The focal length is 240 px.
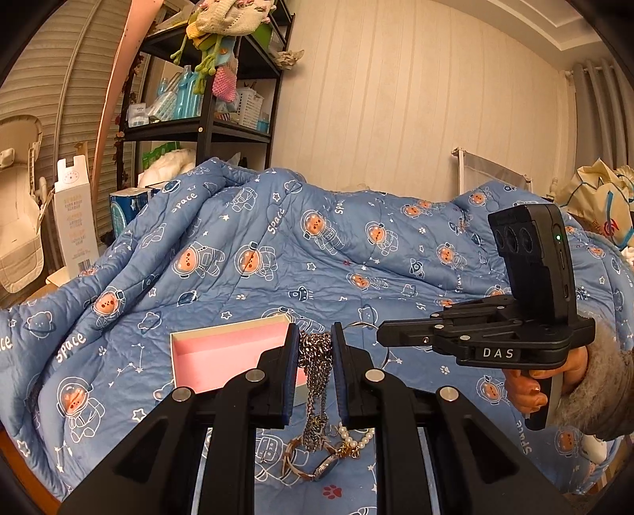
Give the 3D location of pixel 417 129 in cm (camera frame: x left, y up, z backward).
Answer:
(-62.1, 84.8, -123.3)

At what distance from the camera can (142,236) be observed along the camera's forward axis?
18.51 inches

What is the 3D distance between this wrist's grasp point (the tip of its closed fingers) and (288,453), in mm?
204

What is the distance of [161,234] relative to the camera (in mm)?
435

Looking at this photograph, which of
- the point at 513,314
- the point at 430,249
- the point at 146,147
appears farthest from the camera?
the point at 146,147

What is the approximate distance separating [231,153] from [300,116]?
0.51 meters

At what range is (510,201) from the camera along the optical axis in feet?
2.15

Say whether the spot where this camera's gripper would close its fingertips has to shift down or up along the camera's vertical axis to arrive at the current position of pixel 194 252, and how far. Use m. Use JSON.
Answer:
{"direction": "up", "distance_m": 0.066}

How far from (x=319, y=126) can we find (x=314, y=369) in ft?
4.94

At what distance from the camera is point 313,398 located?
0.12m

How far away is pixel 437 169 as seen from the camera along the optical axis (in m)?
1.31

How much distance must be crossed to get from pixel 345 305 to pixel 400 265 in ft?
0.79

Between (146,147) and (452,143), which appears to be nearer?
(452,143)

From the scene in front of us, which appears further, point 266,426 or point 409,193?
point 409,193

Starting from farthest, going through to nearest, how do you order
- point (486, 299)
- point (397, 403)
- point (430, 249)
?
point (430, 249), point (486, 299), point (397, 403)

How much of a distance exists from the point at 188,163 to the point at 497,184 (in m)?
1.19

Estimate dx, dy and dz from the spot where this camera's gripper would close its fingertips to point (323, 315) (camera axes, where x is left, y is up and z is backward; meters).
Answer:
(-0.015, -0.067, -0.374)

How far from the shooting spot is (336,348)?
0.329 ft

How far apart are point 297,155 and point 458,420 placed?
1556 millimetres

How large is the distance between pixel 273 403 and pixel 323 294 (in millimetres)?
510

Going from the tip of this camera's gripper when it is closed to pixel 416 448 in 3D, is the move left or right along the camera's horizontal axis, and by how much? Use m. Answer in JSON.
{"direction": "right", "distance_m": 0.026}

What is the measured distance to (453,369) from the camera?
0.39 metres

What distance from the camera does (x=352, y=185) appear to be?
141.0 centimetres

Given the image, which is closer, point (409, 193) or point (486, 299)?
point (486, 299)

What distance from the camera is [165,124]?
651 mm

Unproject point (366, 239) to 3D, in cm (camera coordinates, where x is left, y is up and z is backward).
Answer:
(-14.1, 7.6, -67.4)

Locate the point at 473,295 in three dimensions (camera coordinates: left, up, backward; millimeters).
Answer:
(-490, -89, -642)
